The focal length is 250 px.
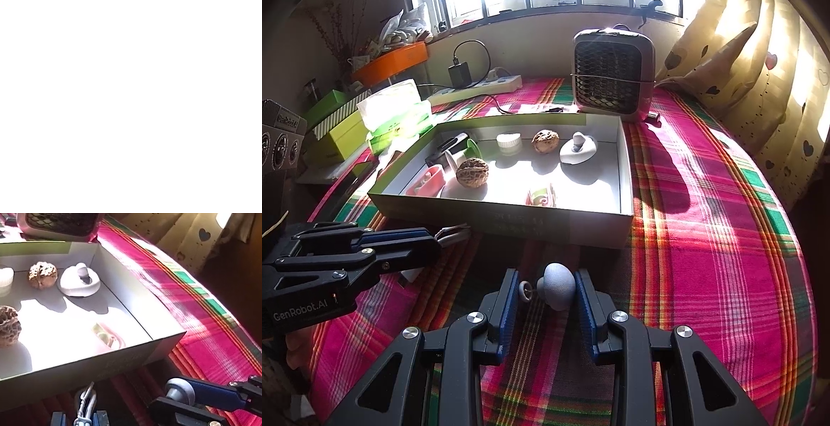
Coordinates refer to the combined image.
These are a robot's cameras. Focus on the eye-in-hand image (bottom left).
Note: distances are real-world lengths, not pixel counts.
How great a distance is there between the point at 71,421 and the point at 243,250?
1002mm

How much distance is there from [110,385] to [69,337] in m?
0.051

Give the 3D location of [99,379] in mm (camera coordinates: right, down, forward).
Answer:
(-22, 42, 169)

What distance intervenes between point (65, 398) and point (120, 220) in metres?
0.608

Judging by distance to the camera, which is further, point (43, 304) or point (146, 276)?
point (146, 276)

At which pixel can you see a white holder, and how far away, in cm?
(80, 281), 22.9 cm

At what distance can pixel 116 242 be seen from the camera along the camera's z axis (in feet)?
1.354

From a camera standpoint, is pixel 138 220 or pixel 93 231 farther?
pixel 138 220

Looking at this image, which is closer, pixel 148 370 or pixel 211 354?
pixel 148 370

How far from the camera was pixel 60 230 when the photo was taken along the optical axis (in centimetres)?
30.5

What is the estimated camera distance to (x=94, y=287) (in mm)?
232

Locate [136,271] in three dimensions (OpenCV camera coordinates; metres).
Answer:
(0.009, -0.068, 0.348)

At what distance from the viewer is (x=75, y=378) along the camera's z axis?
14.5cm

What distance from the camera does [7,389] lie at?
0.107 metres

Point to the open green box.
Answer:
(7, 404)

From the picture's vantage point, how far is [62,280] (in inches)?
9.00

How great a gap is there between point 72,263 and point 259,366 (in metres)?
0.287

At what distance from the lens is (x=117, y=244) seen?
409 mm

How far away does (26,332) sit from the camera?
0.576ft
